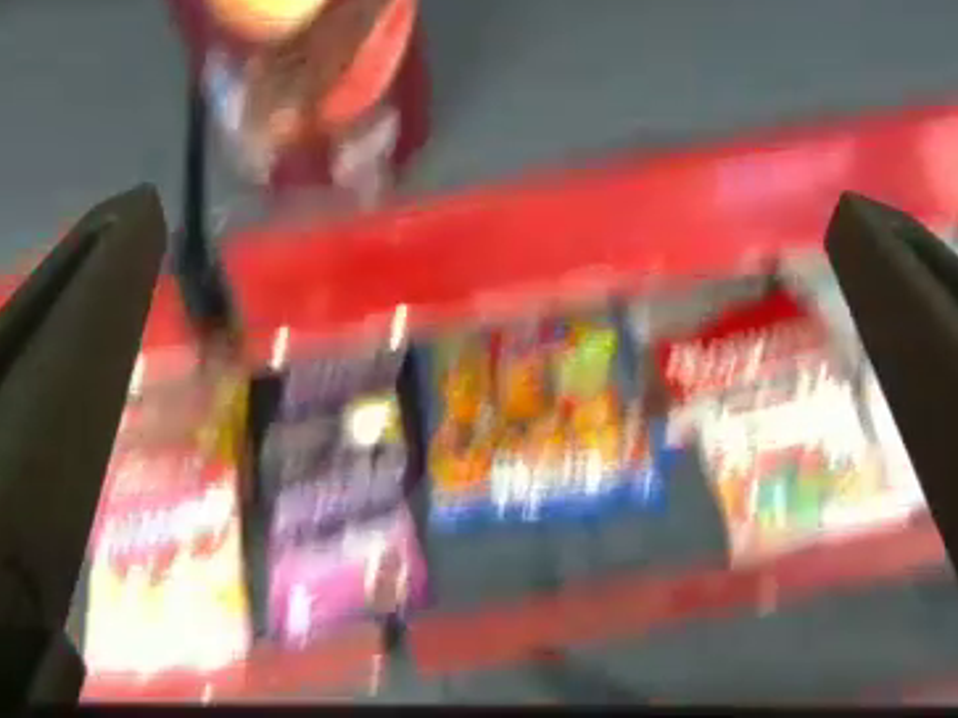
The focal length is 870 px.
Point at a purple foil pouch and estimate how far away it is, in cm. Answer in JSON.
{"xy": [347, 576], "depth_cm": 56.4}
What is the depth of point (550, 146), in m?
0.246
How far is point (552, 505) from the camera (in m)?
0.582
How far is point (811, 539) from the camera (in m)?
0.571
